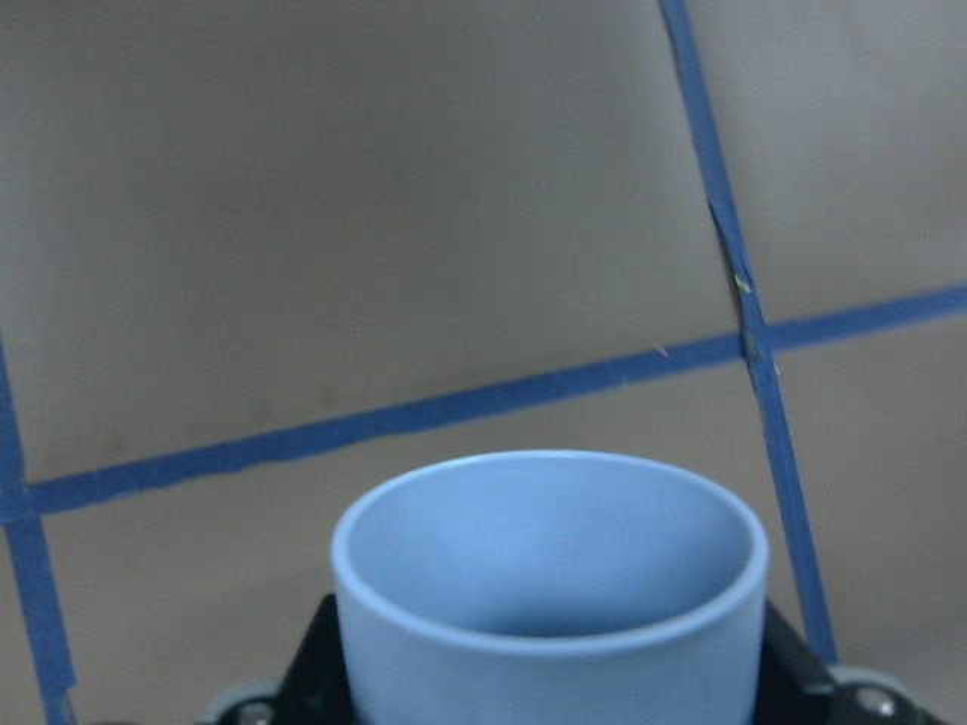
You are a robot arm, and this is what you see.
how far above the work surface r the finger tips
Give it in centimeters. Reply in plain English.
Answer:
To bring its tips level with the work surface, the hand must descend 6.9cm.
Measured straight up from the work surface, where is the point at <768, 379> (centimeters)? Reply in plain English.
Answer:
The point at <768, 379> is 0.0cm above the work surface.
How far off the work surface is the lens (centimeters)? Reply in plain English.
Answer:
The camera is 22.7cm above the work surface.
